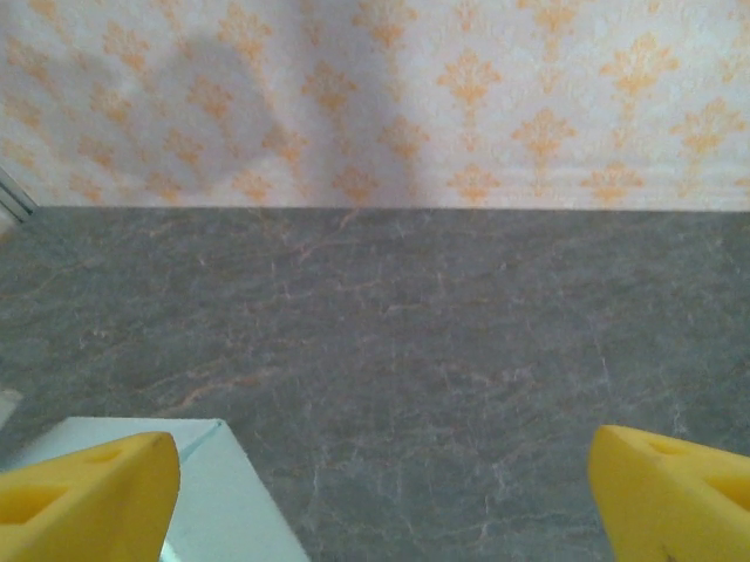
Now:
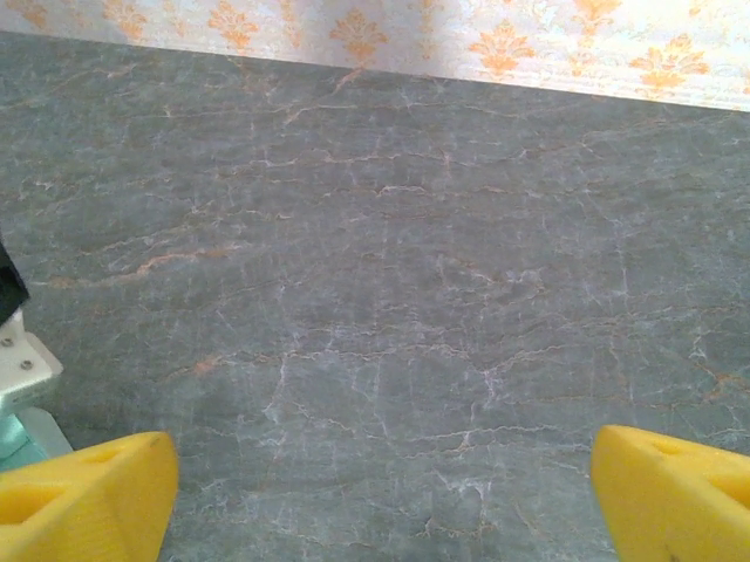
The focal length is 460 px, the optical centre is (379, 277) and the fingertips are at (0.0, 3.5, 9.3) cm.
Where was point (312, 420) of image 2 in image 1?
[346, 526]
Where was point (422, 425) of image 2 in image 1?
[443, 522]
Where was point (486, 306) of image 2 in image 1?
[488, 404]
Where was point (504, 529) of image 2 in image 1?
out of view
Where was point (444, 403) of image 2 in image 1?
[461, 498]
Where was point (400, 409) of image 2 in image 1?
[422, 508]
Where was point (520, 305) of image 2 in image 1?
[517, 400]
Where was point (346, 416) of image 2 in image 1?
[375, 519]
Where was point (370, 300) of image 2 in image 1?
[387, 409]
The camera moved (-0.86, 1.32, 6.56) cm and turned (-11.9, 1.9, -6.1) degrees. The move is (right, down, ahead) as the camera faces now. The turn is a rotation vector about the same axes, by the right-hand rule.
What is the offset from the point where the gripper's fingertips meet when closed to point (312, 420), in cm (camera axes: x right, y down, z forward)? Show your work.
In image 1: (346, 526)
Lens distortion: small, but the shift is too small to rely on once the turn is undone
Depth by eye ≈ 31.4 cm
Right of the camera = (x − centre x) × depth / focal length = (312 − 379) × 31.4 / 460 = -4.6 cm
Down from the camera = (y − centre y) × depth / focal length = (420 − 277) × 31.4 / 460 = 9.8 cm
Offset = (right, down, depth) − fingertips = (-4.6, 9.8, 31.4) − (0.0, 3.5, 9.3) = (-4.6, 6.3, 22.1) cm
Between the fingers? no
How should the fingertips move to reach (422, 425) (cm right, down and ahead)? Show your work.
In image 1: (443, 522)
Lens distortion: small
With the camera's turn undone = (443, 522) rotated by (11.9, -1.9, 6.1) degrees = (404, 414)
Shift in x = 404 − 422 = -18 px
Pixels from centre = 404 − 379 = 25 px
Depth = (focal length × move right − pixels from centre × move ahead) / shift = (460 × (-0.86) − 25 × 6.56) / (-18) = (-395.6 − 164) / (-18) = -559.6 / (-18) = 31.1 cm
Right of the camera = (x − centre x) × depth / focal length = (422 − 379) × 31.1 / 460 = 2.9 cm
Down from the camera = (y − centre y) × depth / focal length = (425 − 277) × 31.1 / 460 = 10.0 cm
Offset = (right, down, depth) − fingertips = (2.9, 10.0, 31.1) − (0.0, 3.5, 9.3) = (2.9, 6.5, 21.8) cm
Between the fingers? no
